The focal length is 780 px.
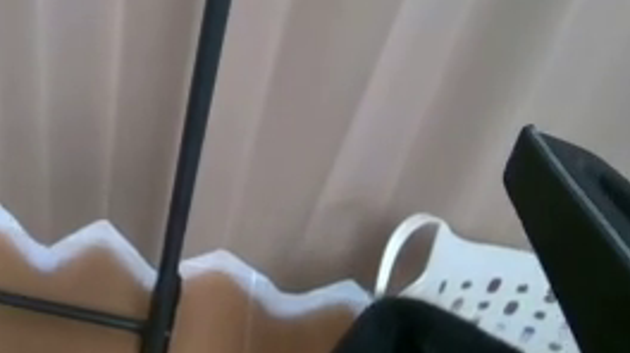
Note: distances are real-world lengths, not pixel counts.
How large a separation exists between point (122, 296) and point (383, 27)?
546 mm

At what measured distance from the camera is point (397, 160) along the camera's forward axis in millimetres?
1073

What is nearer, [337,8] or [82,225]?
[337,8]

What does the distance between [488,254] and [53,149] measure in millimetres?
560

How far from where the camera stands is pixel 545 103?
3.164 ft

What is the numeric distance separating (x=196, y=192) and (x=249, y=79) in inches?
7.64

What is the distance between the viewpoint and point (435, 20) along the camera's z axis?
91.2cm

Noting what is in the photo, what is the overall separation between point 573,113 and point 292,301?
0.49 meters

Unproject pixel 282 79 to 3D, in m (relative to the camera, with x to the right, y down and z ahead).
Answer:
(-0.044, -0.125, 1.010)

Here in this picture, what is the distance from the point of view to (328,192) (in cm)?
106.8

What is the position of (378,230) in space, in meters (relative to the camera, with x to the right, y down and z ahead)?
(0.088, 0.078, 1.161)

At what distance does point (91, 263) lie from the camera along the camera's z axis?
1154 mm

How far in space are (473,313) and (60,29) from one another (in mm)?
597

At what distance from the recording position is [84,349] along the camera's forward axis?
3.405ft

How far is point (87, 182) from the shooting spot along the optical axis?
1097 millimetres

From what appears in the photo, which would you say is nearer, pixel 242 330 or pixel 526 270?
pixel 526 270

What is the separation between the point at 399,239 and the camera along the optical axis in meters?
0.78

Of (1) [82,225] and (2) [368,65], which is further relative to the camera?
(1) [82,225]

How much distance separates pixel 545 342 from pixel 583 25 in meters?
0.37

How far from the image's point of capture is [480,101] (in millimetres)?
979

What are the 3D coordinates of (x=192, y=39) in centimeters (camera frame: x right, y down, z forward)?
(-14.6, -16.3, 90.8)
